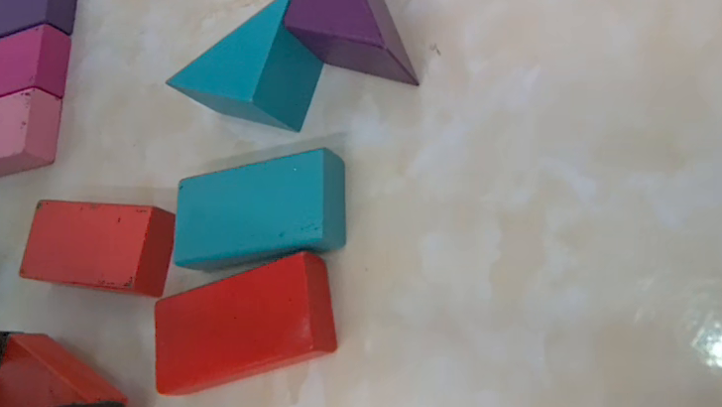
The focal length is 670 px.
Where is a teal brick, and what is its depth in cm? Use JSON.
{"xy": [268, 208], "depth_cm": 22.3}
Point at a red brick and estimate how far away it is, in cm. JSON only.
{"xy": [248, 325], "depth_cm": 21.3}
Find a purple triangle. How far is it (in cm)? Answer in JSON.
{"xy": [340, 23], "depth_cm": 21.5}
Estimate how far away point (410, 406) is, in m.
0.201
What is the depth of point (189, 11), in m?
0.287
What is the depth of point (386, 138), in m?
0.231
